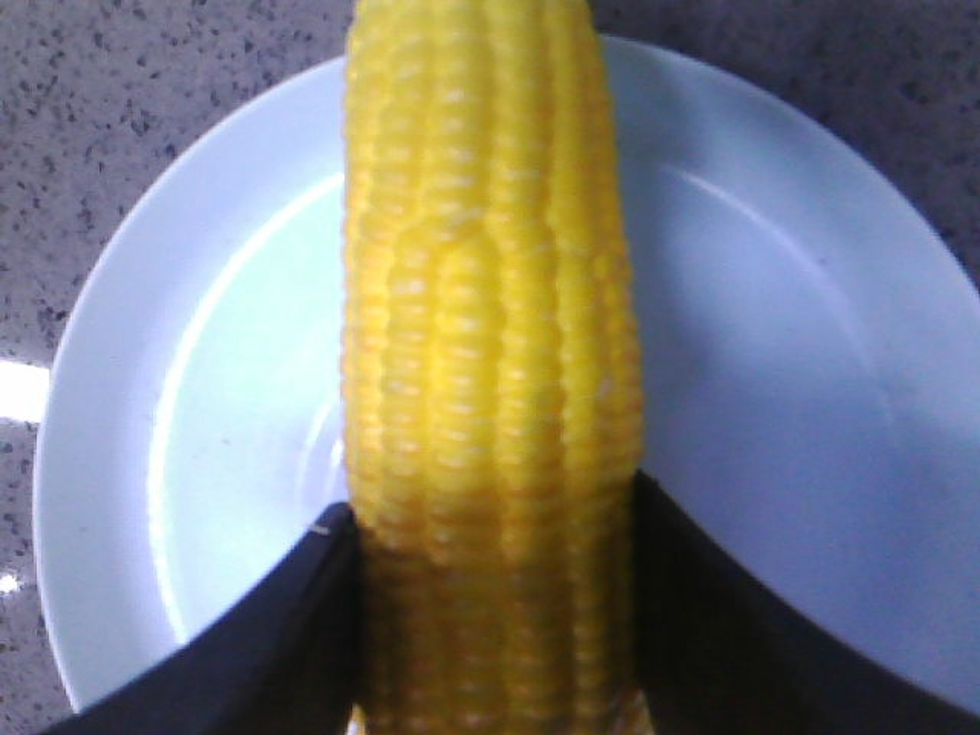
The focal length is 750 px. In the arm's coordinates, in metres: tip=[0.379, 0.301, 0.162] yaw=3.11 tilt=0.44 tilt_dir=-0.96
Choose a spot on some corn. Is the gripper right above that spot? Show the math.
Corn: at (495, 401)
Where the gripper would land: (504, 556)
Offset right in the image ~ 0.004 m
Offset up in the image ~ 0.025 m
Image right, in the arm's axes = (cos(yaw), sin(yaw)) = (cos(3.11), sin(3.11)) = (-1.000, 0.032)
Image up, in the arm's axes = (-sin(yaw), cos(yaw)) = (-0.032, -1.000)
Move = offset right * image right + offset up * image up = 0.004 * (-1.000, 0.032) + 0.025 * (-0.032, -1.000) = (-0.005, -0.025) m
Goal = tip + move = (0.379, 0.301) + (-0.005, -0.025) = (0.374, 0.276) m
Length of the move = sqrt((-0.005)**2 + (-0.025)**2) = 0.025 m
Lined up (within 0.02 m)? 0.025 >= 0.02, so no
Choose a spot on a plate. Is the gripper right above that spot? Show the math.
Plate: at (812, 317)
Where the gripper would land: (504, 556)
Offset right in the image ~ 0.048 m
Offset up in the image ~ 0.037 m
Image right, in the arm's axes = (cos(yaw), sin(yaw)) = (cos(3.11), sin(3.11)) = (-1.000, 0.032)
Image up, in the arm's axes = (-sin(yaw), cos(yaw)) = (-0.032, -1.000)
Move = offset right * image right + offset up * image up = 0.048 * (-1.000, 0.032) + 0.037 * (-0.032, -1.000) = (-0.049, -0.035) m
Goal = tip + move = (0.379, 0.301) + (-0.049, -0.035) = (0.330, 0.266) m
Length of the move = sqrt((-0.049)**2 + (-0.035)**2) = 0.060 m
Lined up (within 0.02 m)? 0.060 >= 0.02, so no
